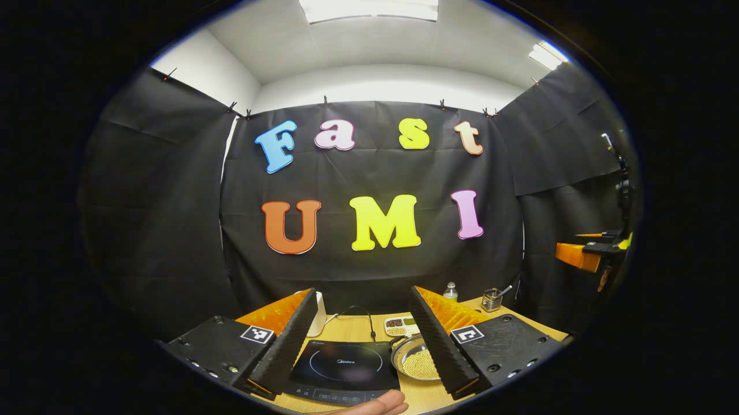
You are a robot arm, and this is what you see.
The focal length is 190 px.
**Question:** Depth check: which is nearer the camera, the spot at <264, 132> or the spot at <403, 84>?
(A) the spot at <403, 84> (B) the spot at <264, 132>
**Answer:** (B)

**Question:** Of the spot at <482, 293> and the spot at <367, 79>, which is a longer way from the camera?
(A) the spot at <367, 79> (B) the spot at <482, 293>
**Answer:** (A)

